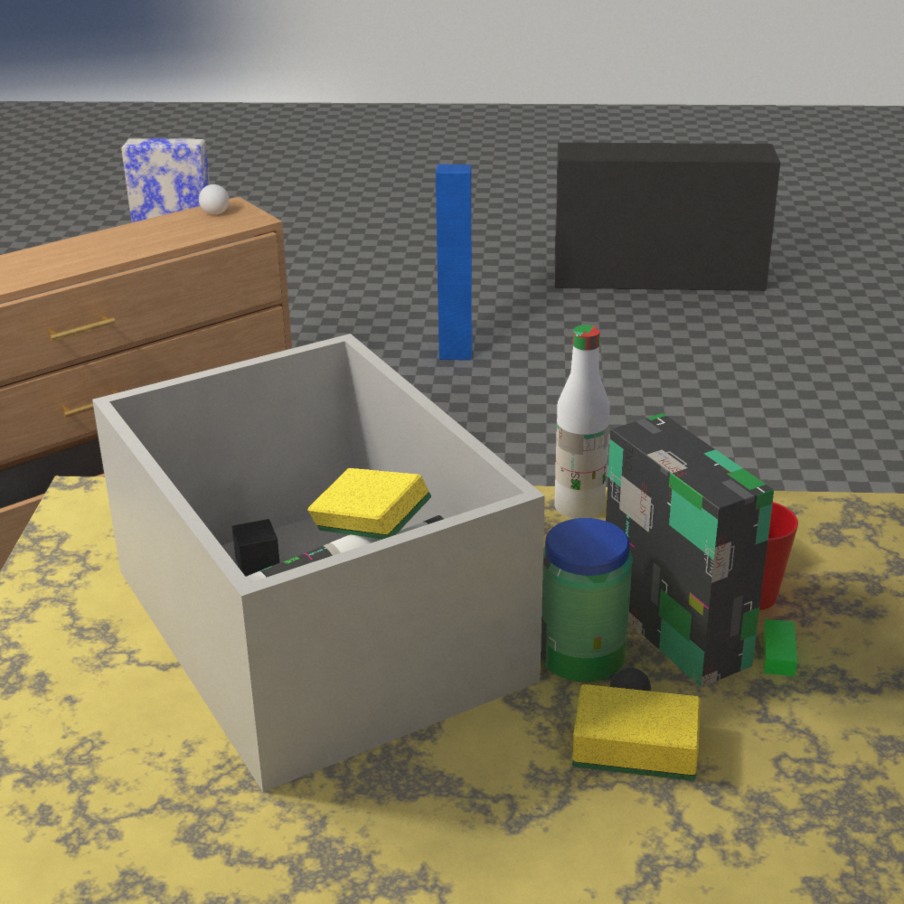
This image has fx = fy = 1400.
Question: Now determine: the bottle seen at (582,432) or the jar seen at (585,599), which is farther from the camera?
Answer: bottle

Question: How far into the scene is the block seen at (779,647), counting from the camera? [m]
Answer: 1.41

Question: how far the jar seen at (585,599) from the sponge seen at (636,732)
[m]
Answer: 0.14

